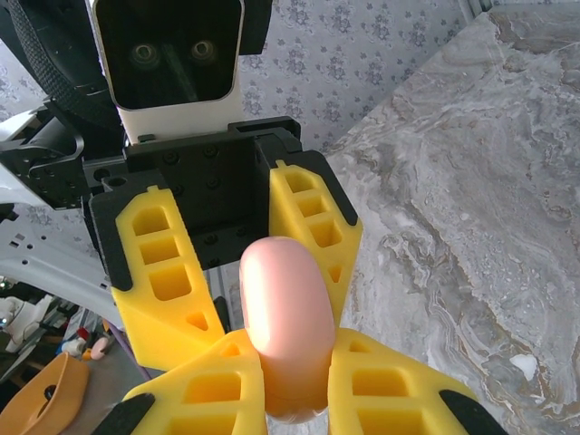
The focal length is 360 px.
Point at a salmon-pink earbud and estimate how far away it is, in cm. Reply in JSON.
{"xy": [288, 322], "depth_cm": 7.7}
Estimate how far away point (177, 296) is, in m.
0.107
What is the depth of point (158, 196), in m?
0.119
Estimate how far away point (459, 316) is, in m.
0.359
